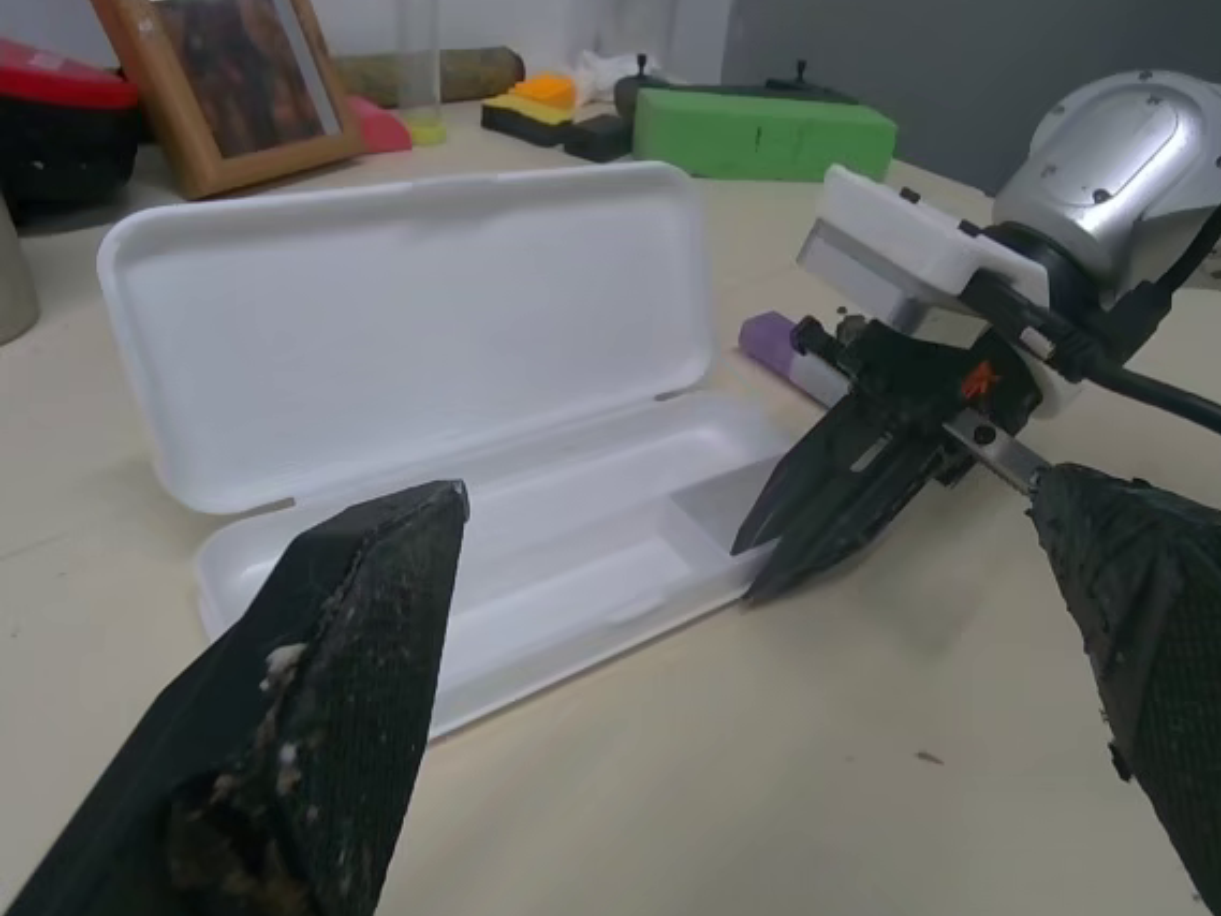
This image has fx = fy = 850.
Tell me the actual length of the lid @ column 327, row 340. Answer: 21.1 cm
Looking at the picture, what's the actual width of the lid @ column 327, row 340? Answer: 9.2 cm
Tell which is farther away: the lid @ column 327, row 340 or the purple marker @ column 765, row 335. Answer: The purple marker
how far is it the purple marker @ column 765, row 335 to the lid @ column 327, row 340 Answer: 20.1 cm
